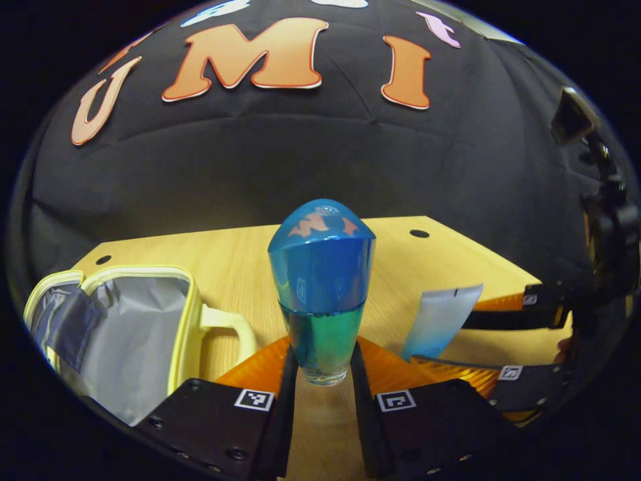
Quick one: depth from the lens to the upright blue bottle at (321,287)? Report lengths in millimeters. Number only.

74

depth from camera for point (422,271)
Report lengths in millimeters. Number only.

361

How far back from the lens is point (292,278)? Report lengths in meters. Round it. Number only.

0.08

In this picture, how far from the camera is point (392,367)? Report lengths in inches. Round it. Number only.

4

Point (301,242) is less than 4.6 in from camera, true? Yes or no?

Yes.

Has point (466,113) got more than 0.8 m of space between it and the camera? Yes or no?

No.

